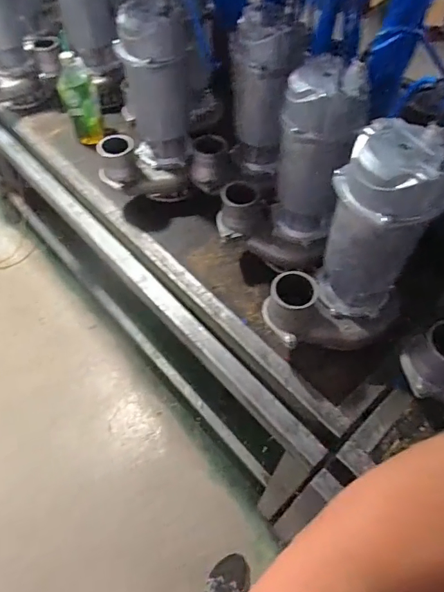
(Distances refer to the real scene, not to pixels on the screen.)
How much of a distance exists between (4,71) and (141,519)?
1.483 metres

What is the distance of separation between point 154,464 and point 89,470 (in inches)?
8.89

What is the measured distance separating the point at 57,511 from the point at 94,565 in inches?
8.49

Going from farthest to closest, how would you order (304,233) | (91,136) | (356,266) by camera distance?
(91,136), (304,233), (356,266)

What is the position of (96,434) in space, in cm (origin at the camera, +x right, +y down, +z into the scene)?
(-45.4, 50.0, 147.1)

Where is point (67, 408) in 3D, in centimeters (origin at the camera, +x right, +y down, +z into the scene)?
(-59.1, 42.9, 155.9)

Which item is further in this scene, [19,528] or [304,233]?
[19,528]

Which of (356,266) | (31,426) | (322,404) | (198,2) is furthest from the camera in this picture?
(31,426)

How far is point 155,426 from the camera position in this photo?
1.491m

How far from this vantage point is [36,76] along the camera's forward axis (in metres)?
1.218

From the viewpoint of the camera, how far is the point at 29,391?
64.29 inches

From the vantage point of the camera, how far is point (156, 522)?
1.380 meters

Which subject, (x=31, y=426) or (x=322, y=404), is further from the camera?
(x=31, y=426)

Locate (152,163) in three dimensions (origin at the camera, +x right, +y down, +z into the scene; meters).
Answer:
(-0.162, -0.312, 0.958)

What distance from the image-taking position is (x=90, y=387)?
1563 mm

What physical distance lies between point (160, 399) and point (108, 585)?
1.972 ft

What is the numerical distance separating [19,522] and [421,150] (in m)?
1.635

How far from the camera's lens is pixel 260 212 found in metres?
0.827

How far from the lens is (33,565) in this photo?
1.332m

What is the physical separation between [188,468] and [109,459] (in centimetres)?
28.6

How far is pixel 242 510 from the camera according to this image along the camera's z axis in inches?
51.89

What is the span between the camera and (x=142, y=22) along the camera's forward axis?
28.93 inches

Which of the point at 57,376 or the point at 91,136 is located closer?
the point at 91,136
